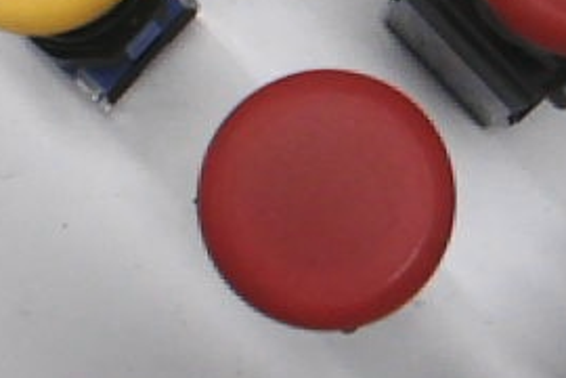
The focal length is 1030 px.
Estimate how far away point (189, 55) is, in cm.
22.7
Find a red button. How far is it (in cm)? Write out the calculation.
Location: (325, 187)
Edge pixels: (327, 72), (327, 328)
Size in pixels = 328 − 72 = 256 px
Physical size ≈ 3.8 cm
Distance = focal length × physical size ÷ size in pixels = 1030 × 3.8 ÷ 256 = 15.3 cm
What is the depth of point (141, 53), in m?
0.203
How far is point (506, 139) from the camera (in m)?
0.226
